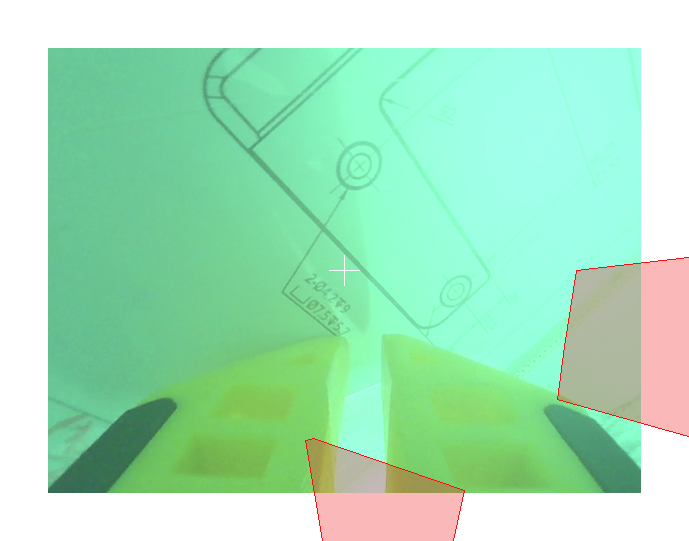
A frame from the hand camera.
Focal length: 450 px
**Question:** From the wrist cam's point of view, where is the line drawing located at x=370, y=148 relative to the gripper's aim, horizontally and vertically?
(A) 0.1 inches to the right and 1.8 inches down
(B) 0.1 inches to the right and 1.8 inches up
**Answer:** (B) 0.1 inches to the right and 1.8 inches up

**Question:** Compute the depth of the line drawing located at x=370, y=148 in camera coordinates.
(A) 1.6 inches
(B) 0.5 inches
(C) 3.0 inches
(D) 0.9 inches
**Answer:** (C) 3.0 inches

